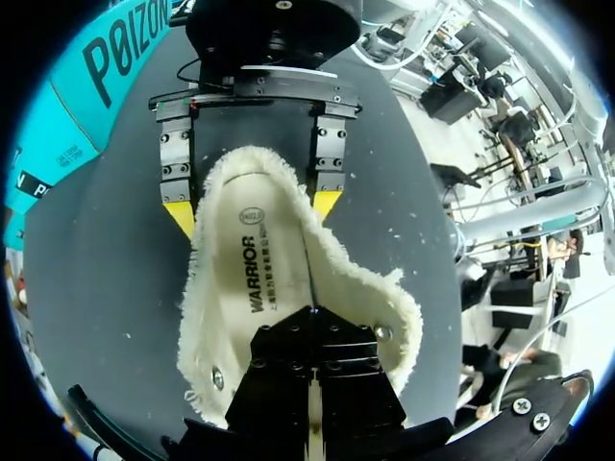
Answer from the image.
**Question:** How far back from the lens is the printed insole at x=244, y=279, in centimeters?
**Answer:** 12.6 centimeters

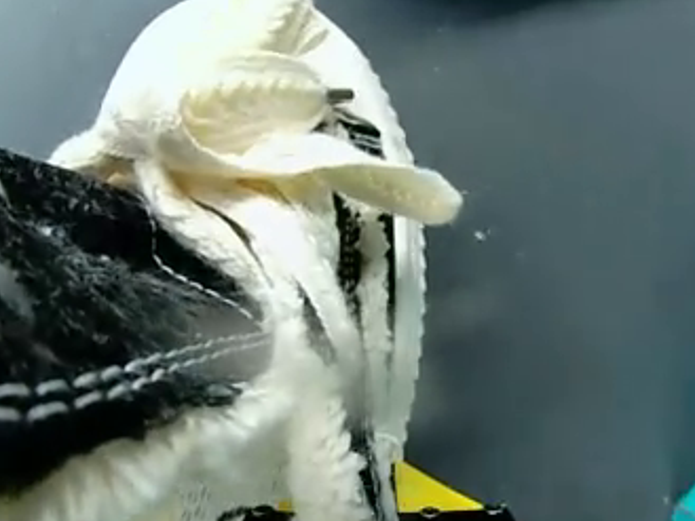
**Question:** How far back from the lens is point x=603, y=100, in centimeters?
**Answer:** 21.4 centimeters

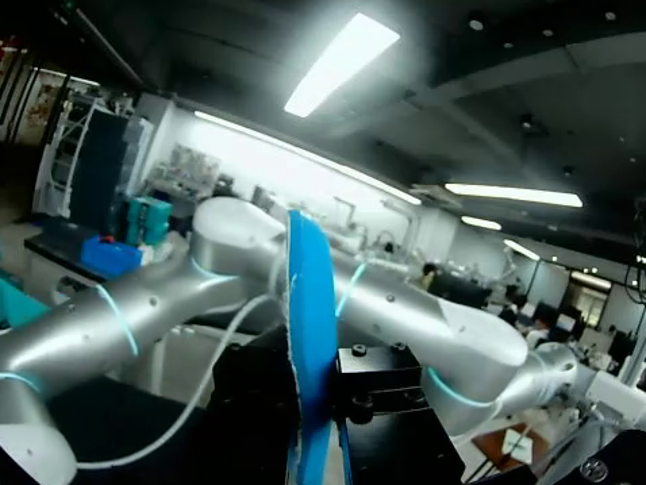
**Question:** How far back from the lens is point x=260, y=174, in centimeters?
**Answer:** 642.8 centimeters

